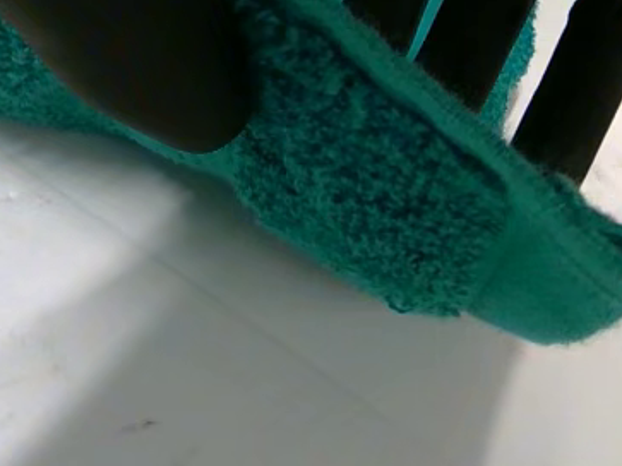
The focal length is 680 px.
Could you figure out which of the spot at pixel (208, 377) and the spot at pixel (518, 365) is farther away?
[A] the spot at pixel (208, 377)
[B] the spot at pixel (518, 365)
Answer:
B
Compute the depth of the spot at pixel (283, 295) in camera coordinates.
[A] 147.5 cm
[B] 33.9 cm
[C] 70.7 cm
[D] 16.2 cm
Answer:
D
Depth to the spot at pixel (12, 288), please.
[A] 27.2 cm
[B] 14.2 cm
Answer:
B
What's the 3D distance the spot at pixel (208, 377) to the spot at pixel (168, 281)?
[A] 2.5 cm
[B] 0.8 cm
[C] 1.4 cm
[D] 0.4 cm
Answer:
A
depth of the spot at pixel (168, 281)
[A] 10.7 cm
[B] 15.5 cm
Answer:
B
